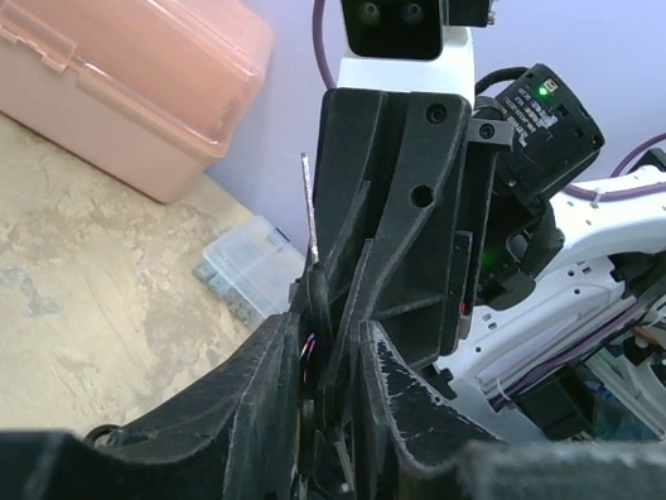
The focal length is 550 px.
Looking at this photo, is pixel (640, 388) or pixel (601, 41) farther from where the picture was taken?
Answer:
Pixel (640, 388).
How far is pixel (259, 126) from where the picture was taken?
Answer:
0.792 metres.
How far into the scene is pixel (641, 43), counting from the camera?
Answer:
0.640 metres.
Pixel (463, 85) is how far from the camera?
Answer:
0.219 metres.
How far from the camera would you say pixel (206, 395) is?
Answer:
0.091 metres.
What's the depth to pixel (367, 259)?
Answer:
0.175 metres.
